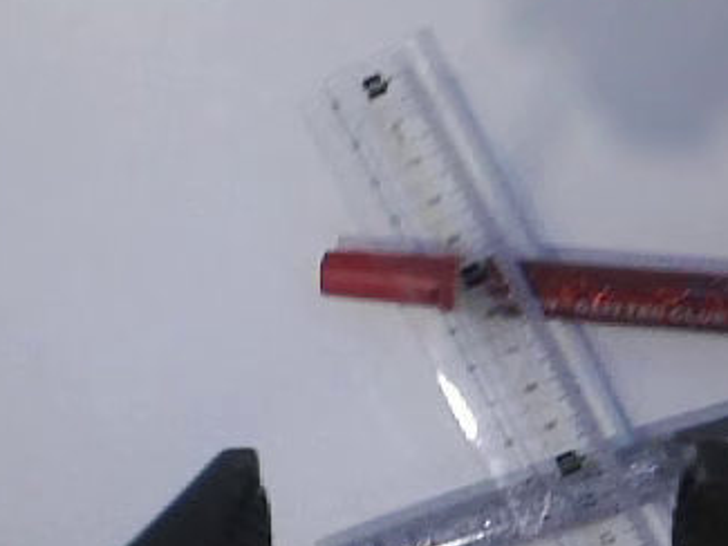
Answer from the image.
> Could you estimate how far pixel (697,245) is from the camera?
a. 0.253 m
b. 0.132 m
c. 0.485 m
a
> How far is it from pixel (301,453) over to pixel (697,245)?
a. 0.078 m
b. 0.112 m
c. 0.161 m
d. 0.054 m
b
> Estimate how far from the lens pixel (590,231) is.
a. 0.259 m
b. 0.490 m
a
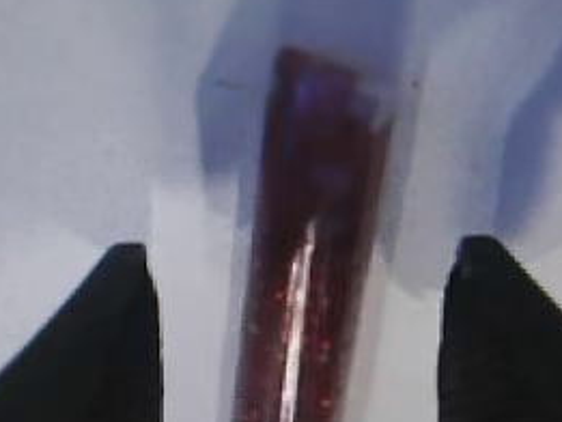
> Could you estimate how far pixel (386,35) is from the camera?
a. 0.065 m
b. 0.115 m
b
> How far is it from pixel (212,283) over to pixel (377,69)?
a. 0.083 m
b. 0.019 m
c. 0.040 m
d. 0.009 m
c
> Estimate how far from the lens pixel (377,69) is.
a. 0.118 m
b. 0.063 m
a
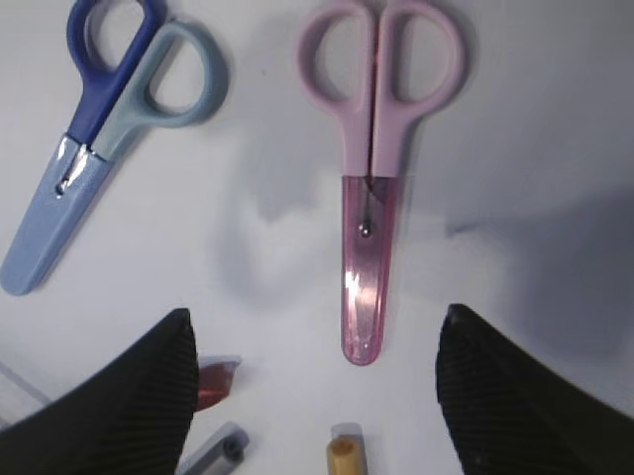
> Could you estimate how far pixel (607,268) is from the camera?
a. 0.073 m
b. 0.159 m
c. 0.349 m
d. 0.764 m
b
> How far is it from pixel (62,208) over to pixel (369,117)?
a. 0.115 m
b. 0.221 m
a
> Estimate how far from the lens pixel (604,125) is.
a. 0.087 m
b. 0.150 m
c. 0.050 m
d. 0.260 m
b
